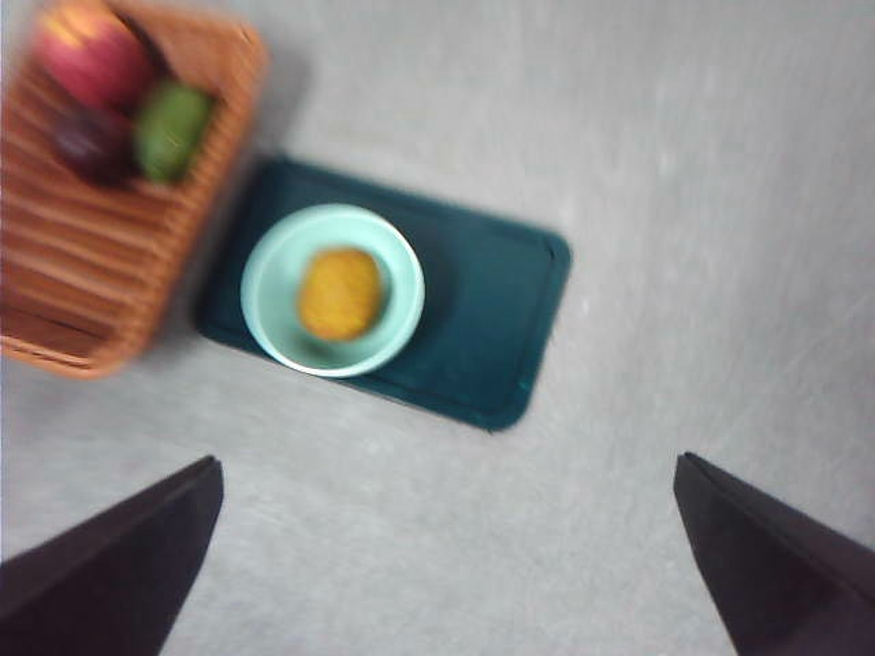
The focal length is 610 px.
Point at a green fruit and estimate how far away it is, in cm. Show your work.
Pixel: (174, 115)
Edges: (149, 176), (186, 87)
Size in the image = sqrt((186 - 149)**2 + (176 - 87)**2) = 96 px
Physical size ~ 7.4 cm
Distance = focal length * physical size / size in the image = 610 * 7.4 / 96 = 47.0 cm
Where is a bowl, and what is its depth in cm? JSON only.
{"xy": [278, 263], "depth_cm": 44.0}
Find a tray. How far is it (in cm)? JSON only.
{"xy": [96, 256], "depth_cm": 49.3}
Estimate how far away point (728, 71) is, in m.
0.527
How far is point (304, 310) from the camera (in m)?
0.437
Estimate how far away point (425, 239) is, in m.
0.495
